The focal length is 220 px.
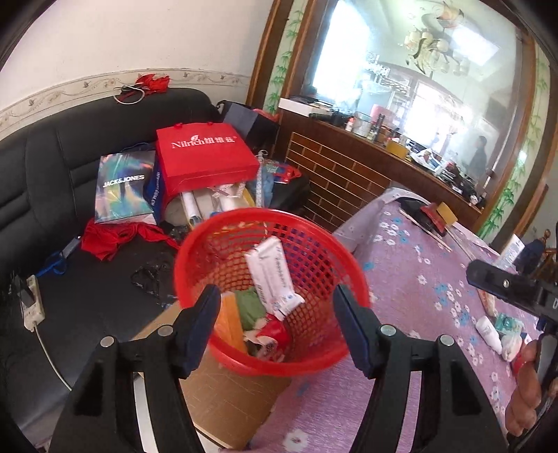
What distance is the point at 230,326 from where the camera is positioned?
0.26 m

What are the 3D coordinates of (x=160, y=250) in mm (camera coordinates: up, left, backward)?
(-59, 380, -626)

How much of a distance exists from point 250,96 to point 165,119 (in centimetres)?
60.1

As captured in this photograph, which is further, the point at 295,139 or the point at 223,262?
the point at 295,139

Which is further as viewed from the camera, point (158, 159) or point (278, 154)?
point (278, 154)

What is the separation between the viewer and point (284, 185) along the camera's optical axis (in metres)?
0.95

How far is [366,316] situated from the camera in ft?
0.27

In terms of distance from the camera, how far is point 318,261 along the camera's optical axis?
289 mm

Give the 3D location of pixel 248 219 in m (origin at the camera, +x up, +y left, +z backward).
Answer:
(0.017, 0.037, -0.274)

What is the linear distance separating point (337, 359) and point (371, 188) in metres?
0.92

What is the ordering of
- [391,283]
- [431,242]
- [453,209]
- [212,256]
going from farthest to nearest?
1. [453,209]
2. [431,242]
3. [391,283]
4. [212,256]

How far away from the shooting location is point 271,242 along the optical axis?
0.948 feet

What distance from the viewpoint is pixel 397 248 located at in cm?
36.2

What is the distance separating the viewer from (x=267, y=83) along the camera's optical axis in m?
1.14

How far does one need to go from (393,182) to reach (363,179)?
0.631ft

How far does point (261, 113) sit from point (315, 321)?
3.524 ft

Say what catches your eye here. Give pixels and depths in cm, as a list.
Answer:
- red basket [314, 362]: 14.6 cm

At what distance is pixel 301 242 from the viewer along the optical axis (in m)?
0.30
